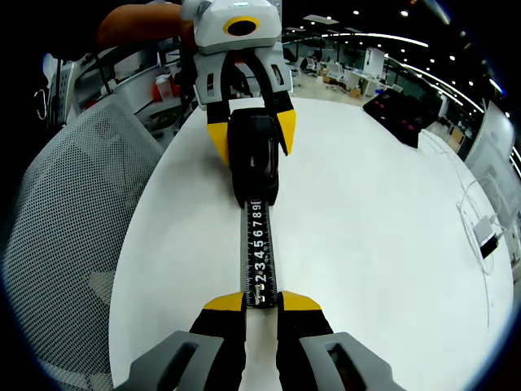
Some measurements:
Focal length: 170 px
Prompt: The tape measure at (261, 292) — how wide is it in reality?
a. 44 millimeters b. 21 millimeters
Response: b. 21 millimeters

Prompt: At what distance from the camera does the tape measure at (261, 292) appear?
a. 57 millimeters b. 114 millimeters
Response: b. 114 millimeters

